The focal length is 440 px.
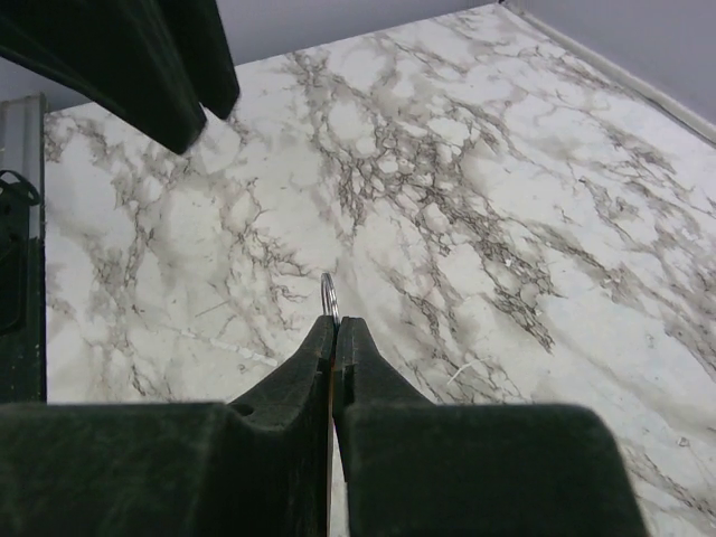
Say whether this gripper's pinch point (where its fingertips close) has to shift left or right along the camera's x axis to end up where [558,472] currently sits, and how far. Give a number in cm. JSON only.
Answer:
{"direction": "right", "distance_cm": 2.1}

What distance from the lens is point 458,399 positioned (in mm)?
328

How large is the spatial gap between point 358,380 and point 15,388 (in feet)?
1.245

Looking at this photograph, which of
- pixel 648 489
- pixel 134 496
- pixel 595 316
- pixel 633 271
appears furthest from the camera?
pixel 633 271

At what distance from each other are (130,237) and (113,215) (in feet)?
0.138

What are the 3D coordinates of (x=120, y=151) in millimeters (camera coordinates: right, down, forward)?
(-285, -141, 519)

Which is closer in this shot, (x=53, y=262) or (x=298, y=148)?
(x=53, y=262)

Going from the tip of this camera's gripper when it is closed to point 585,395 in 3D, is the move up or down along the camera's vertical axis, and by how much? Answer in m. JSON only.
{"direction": "down", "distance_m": 0.075}

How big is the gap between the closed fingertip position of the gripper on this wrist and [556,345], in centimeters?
26.5

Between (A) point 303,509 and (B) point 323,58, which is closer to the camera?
(A) point 303,509

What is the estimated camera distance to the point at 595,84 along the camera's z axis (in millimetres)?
573

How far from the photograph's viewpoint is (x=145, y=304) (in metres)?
0.388

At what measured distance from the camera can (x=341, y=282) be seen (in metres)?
0.395

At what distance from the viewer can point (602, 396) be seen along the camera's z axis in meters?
0.326

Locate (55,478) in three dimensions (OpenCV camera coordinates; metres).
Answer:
(-0.021, 0.015, 0.031)

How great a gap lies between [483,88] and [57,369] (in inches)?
22.09

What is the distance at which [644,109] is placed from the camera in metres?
0.538

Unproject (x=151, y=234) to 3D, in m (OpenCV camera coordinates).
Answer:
(-0.209, -0.036, 0.438)

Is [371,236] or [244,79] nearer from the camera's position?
[371,236]

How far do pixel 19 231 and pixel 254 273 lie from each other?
0.250 metres

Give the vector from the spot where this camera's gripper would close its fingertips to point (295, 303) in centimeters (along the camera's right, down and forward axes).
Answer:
(-4.9, 1.1, 23.4)

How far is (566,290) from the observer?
0.383m

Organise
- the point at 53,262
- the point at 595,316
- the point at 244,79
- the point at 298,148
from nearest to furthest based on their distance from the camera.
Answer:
the point at 595,316 < the point at 53,262 < the point at 298,148 < the point at 244,79

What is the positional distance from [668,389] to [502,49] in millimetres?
511

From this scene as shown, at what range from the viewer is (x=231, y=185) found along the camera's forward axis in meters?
0.476

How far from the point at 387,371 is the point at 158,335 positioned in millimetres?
328

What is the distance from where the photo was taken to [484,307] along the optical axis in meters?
0.375
